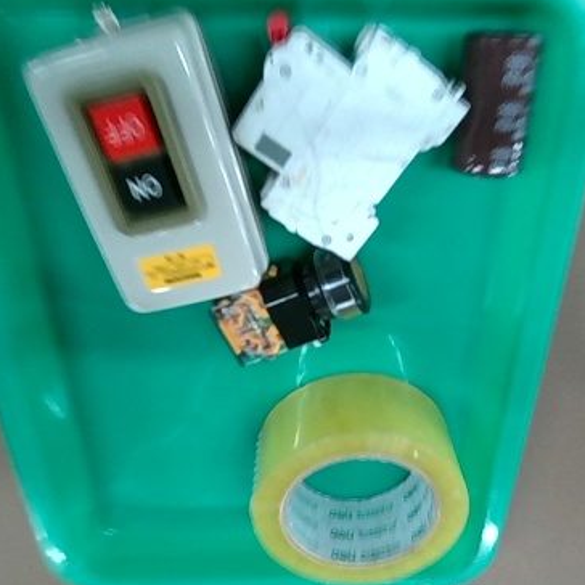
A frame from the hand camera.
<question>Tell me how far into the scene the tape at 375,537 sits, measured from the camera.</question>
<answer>Roughly 35.4cm from the viewpoint.</answer>
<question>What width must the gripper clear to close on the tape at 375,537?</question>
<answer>My estimate is 10.2cm.</answer>
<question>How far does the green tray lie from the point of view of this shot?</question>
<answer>About 34.1cm.</answer>
